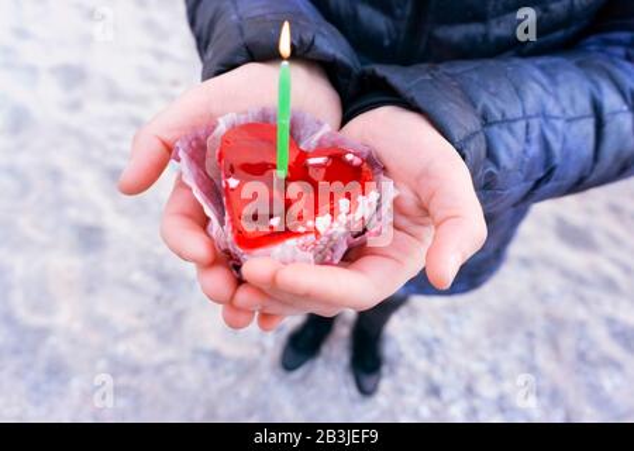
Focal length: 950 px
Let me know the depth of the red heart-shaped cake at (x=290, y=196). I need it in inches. 15.3
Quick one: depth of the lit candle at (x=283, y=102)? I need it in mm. 361
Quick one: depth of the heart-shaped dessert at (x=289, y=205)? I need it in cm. 38.7
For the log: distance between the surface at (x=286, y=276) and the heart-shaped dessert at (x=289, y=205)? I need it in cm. 4.2
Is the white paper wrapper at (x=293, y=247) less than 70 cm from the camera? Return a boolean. True
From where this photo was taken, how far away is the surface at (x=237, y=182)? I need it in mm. 387
